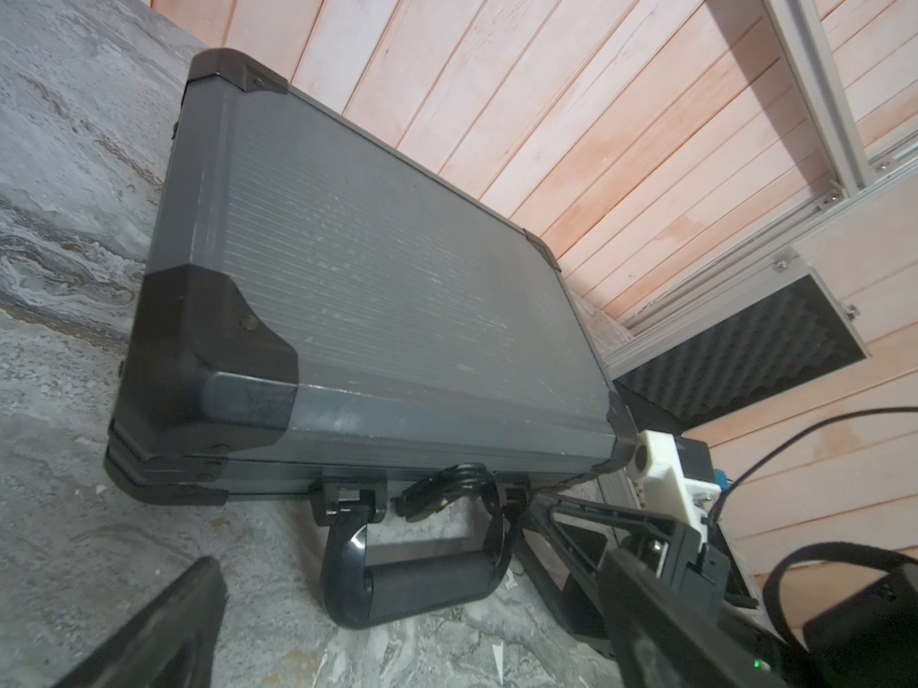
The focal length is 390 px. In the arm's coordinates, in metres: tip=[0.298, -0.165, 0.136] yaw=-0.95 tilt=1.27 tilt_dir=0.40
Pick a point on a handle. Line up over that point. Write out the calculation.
Handle: pixel (371, 595)
Where the gripper would land: (250, 637)
Error right in the picture ≈ 0.045 m
Error up in the picture ≈ 0.016 m
Picture right, in the arm's axes = (cos(yaw), sin(yaw)) = (cos(-0.95), sin(-0.95)) = (0.582, -0.813)
Picture up, in the arm's axes = (-sin(yaw), cos(yaw)) = (0.813, 0.582)
Move = error right * picture right + error up * picture up = 0.045 * (0.582, -0.813) + 0.016 * (0.813, 0.582) = (0.039, -0.027) m
New position = tip + move = (0.298, -0.165) + (0.039, -0.027) = (0.337, -0.192) m
Distance to move = sqrt(0.039^2 + (-0.027)^2) = 0.047 m
Lined up to begin with (within 0.02 m)? 0.047 >= 0.02, so no
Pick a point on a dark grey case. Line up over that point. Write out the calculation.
Dark grey case: pixel (360, 335)
Where the gripper would land: (250, 637)
Error right in the picture ≈ -0.013 m (measured in the arm's xy plane; from this camera angle, the point appears right of the landing spot)
Error up in the picture ≈ 0.085 m
Picture right, in the arm's axes = (cos(yaw), sin(yaw)) = (cos(-0.95), sin(-0.95)) = (0.582, -0.813)
Picture up, in the arm's axes = (-sin(yaw), cos(yaw)) = (0.813, 0.582)
Move = error right * picture right + error up * picture up = -0.013 * (0.582, -0.813) + 0.085 * (0.813, 0.582) = (0.062, 0.060) m
New position = tip + move = (0.298, -0.165) + (0.062, 0.060) = (0.360, -0.105) m
Distance to move = sqrt(0.062^2 + 0.060^2) = 0.086 m
Lined up to begin with (within 0.02 m)? 0.086 >= 0.02, so no
